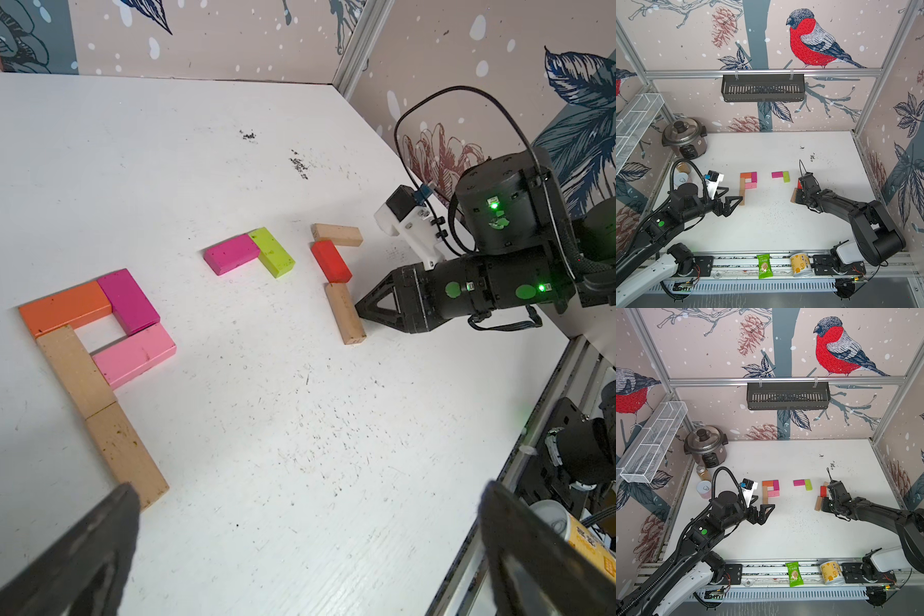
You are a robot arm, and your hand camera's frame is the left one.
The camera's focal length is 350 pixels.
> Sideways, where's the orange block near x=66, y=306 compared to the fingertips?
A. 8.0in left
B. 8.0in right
A
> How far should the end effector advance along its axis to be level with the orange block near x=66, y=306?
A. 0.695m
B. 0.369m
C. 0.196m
C
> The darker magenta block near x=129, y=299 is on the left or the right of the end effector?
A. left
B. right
A
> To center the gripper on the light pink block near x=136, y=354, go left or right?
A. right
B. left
B
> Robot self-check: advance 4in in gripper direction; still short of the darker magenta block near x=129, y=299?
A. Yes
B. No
A
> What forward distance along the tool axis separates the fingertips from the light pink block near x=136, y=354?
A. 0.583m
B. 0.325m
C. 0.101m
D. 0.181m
D
